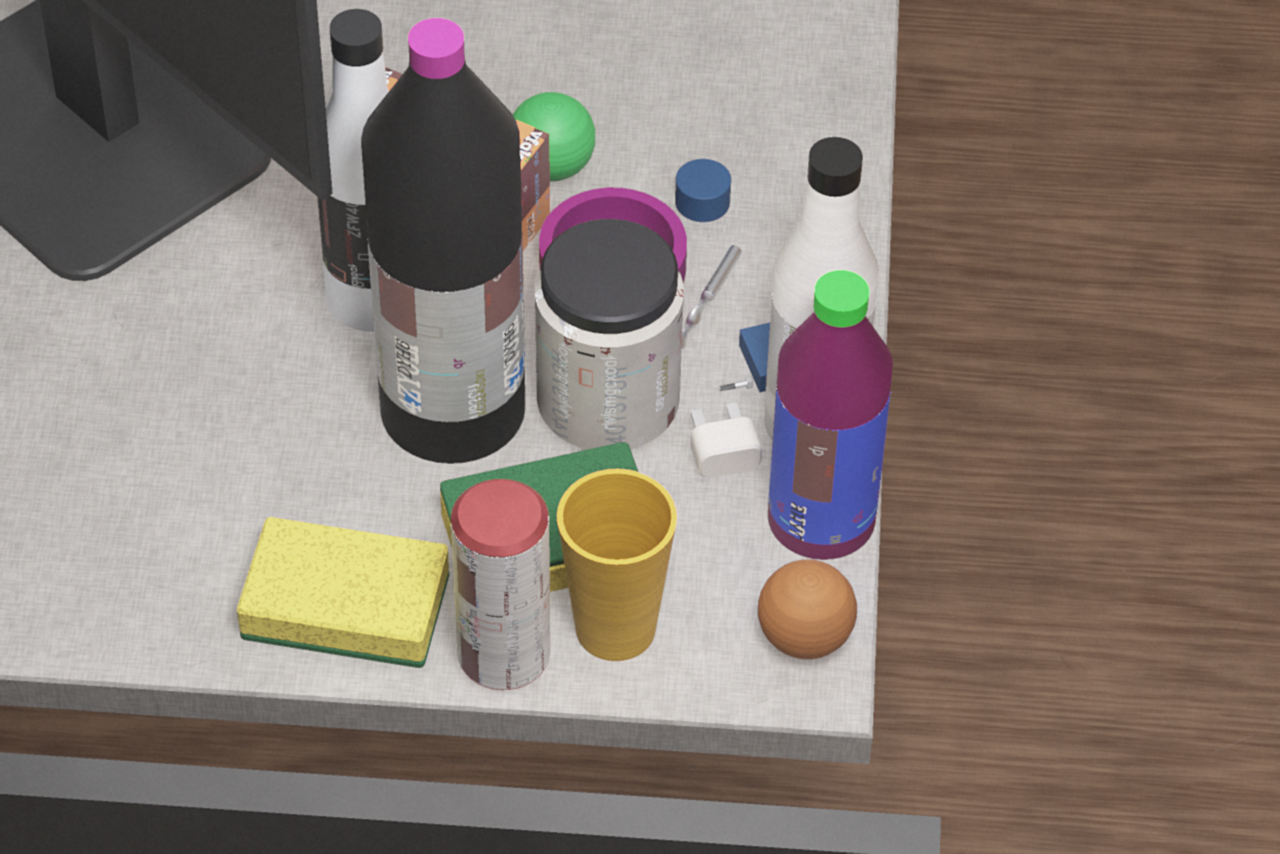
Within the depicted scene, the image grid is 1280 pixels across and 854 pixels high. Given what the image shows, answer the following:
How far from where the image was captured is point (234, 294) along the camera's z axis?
212.8 centimetres

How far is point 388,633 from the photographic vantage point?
1933 millimetres

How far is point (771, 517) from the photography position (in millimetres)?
2010

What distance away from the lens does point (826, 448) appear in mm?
1925

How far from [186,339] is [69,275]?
0.089 meters

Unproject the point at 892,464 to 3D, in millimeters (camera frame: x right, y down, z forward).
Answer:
(210, 31, 2860)

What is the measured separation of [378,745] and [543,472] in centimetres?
72.4

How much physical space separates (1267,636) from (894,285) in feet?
1.530

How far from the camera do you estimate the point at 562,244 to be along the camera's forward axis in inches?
78.48

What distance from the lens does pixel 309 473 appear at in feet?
6.695

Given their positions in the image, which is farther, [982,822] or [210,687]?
[982,822]

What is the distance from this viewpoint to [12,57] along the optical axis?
7.354 ft

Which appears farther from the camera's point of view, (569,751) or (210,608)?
(569,751)

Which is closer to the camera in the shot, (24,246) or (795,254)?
(795,254)

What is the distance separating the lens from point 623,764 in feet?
8.756

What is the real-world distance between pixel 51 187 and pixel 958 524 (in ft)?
3.077

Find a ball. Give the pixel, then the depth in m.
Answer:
(807,609), 1.919 m

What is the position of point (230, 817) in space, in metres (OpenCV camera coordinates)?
(-0.168, 0.160, 1.409)
